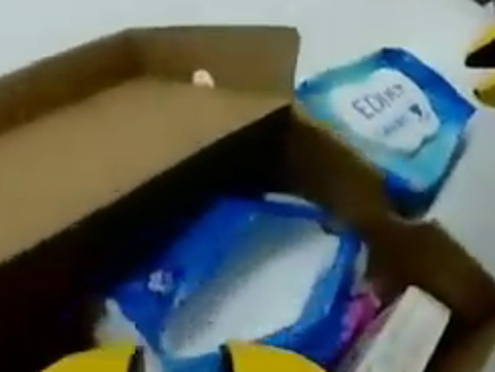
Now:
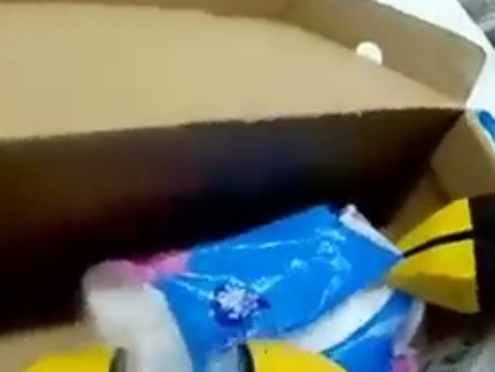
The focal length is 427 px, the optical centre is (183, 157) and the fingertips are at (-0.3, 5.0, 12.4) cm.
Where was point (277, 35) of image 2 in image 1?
[132, 94]
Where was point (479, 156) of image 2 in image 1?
[318, 135]
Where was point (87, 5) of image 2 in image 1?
out of view
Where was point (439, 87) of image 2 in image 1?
[268, 89]
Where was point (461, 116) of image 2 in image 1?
[291, 110]
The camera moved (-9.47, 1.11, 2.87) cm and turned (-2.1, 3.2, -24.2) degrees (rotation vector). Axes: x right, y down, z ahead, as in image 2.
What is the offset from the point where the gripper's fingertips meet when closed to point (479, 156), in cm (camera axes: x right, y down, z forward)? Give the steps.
Same point in image 1: (318, 135)
Lens distortion: too large to triangulate
Depth ≈ 18.2 cm
Right of the camera ≈ 15.3 cm
Down from the camera ≈ 0.0 cm
Offset = (right, down, depth) - fingertips = (15.3, 0.0, 18.2) - (-0.3, 5.0, 12.4) = (15.6, -5.0, 5.8) cm
Between the fingers? no
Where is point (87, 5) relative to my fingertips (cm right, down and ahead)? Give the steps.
Same point in image 1: out of view, so can't triangulate
Depth ≈ 22.4 cm
Right of the camera ≈ -5.4 cm
Down from the camera ≈ -8.5 cm
Offset = (right, down, depth) - fingertips = (-5.4, -8.5, 22.4) - (-0.3, 5.0, 12.4) = (-5.1, -13.5, 10.0) cm
Between the fingers? no
